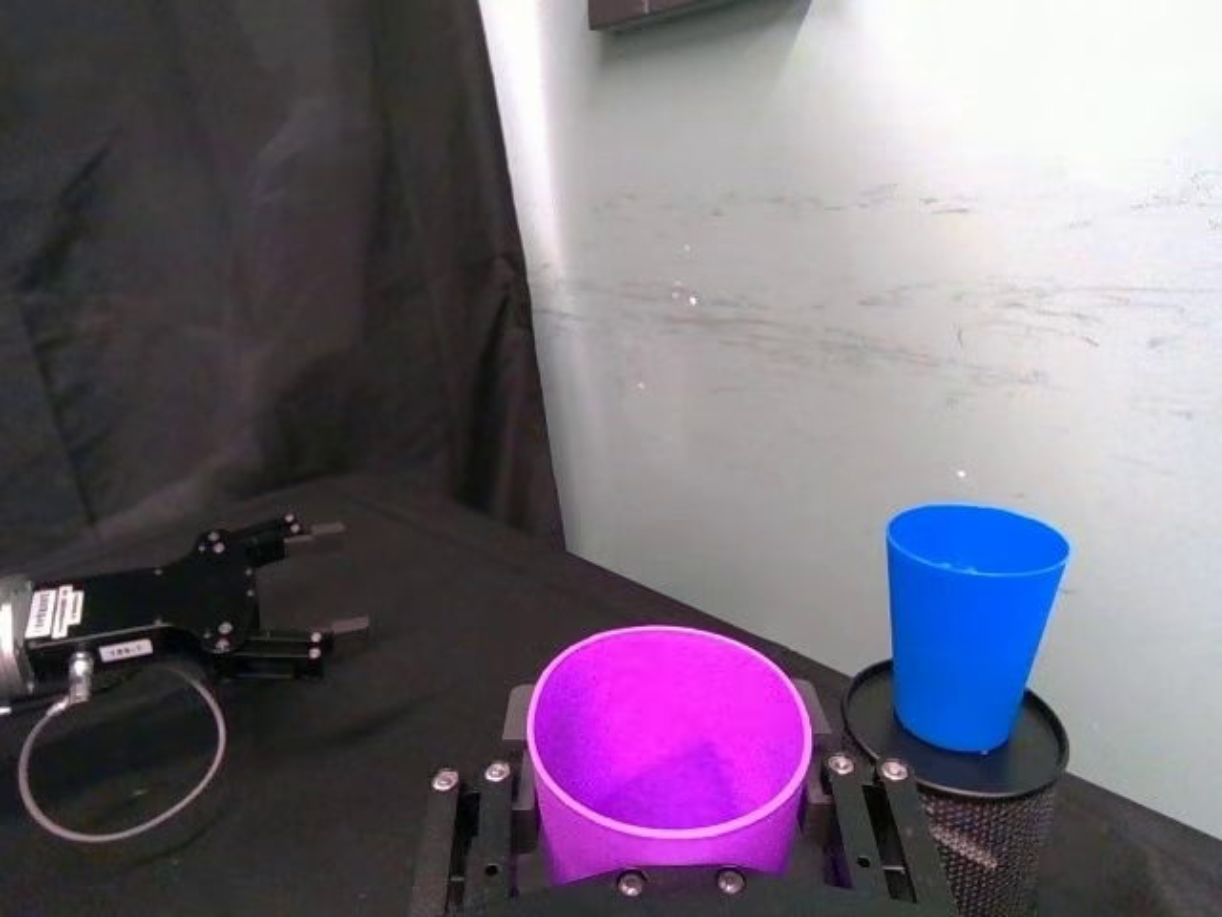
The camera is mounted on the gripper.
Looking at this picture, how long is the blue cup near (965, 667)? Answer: About 9.5 cm.
